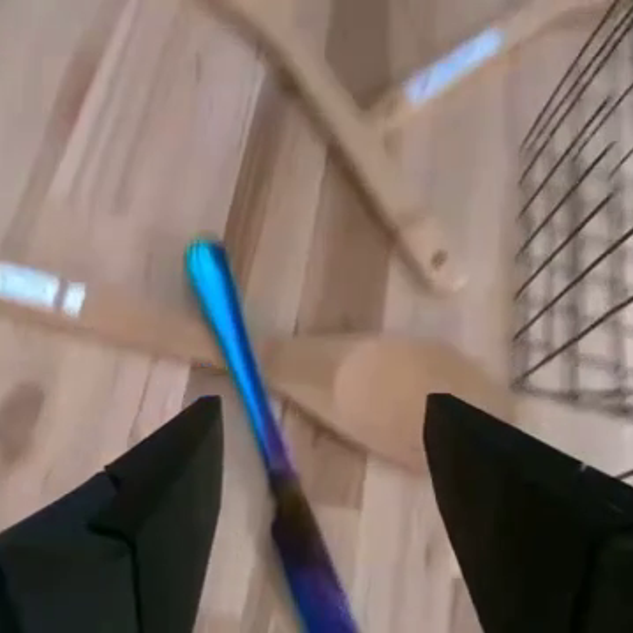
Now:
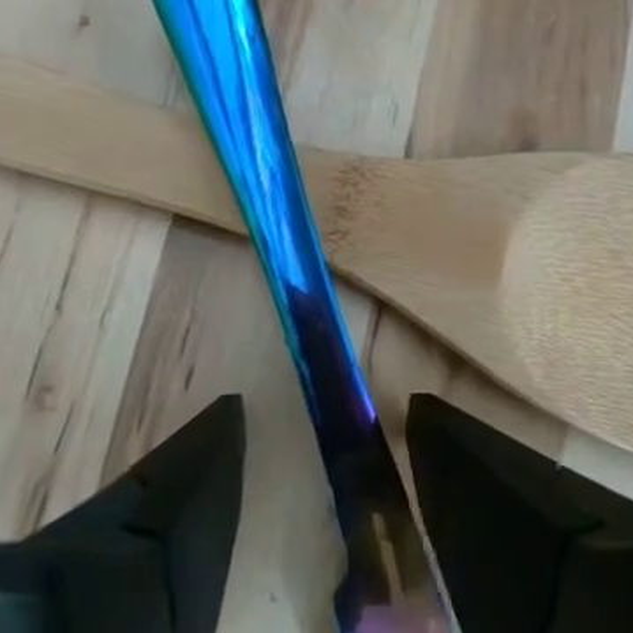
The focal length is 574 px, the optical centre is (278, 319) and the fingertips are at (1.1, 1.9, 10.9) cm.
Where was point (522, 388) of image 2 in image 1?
[346, 433]
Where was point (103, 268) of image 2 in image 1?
[161, 386]
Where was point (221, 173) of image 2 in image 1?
[216, 344]
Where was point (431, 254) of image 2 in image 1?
[306, 378]
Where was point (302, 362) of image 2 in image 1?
[254, 425]
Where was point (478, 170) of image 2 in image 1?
[326, 342]
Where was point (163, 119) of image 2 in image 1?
[189, 321]
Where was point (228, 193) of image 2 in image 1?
[219, 352]
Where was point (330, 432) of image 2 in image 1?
[268, 452]
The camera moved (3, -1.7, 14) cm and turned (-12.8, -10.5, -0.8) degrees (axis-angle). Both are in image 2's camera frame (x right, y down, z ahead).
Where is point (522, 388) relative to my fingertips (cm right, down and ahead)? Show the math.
In image 1: (346, 433)
Lens distortion: small
Without the rotation = (346, 433) rotated by (12.8, 10.5, 0.8) degrees = (454, 307)
Disparity in y = 307 - 388 = -81 px
Pixels from centre = 307 - 319 = -12 px
Depth = (focal length · move down - pixels from centre · move ahead) / disparity = (574 · (-1.7) - (-12) · 14) / (-81) = (-975.8 - (-168)) / (-81) = -807.8 / (-81) = 10.0 cm
Right of the camera = (x - centre x) · depth / focal length = (522 - 278) · 10.0 / 574 = 4.3 cm
Down from the camera = (y - centre y) · depth / focal length = (388 - 319) · 10.0 / 574 = 1.2 cm
Offset = (right, down, depth) - fingertips = (4.3, 1.2, 10.0) - (1.1, 1.9, 10.9) = (3.2, -0.7, -0.9) cm
Between the fingers? maybe
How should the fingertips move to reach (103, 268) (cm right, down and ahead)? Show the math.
In image 1: (161, 386)
Lens distortion: small
Without the rotation = (161, 386) rotated by (12.8, 10.5, 0.8) degrees = (268, 256)
Disparity in x = 268 - 103 = 165 px
Pixels from centre = 268 - 278 = -10 px
Depth = (focal length · move right - pixels from centre · move ahead) / disparity = (574 · 3 - (-10) · 14) / 165 = (1722 - (-140)) / 165 = 1862 / 165 = 11.3 cm
Right of the camera = (x - centre x) · depth / focal length = (103 - 278) · 11.3 / 574 = -3.4 cm
Down from the camera = (y - centre y) · depth / focal length = (268 - 319) · 11.3 / 574 = -1.0 cm
Offset = (right, down, depth) - fingertips = (-3.4, -1.0, 11.3) - (1.1, 1.9, 10.9) = (-4.5, -2.9, 0.4) cm
Between the fingers? no
